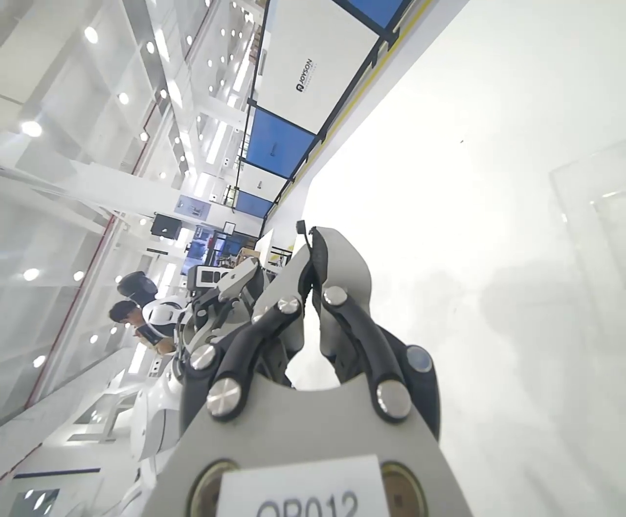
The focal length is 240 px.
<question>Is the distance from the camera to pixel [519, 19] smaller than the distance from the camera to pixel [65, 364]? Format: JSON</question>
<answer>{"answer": true}</answer>
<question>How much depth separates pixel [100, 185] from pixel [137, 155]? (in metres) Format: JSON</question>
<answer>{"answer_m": 1.02}</answer>
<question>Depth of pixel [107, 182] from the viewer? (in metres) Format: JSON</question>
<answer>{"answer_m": 4.28}</answer>
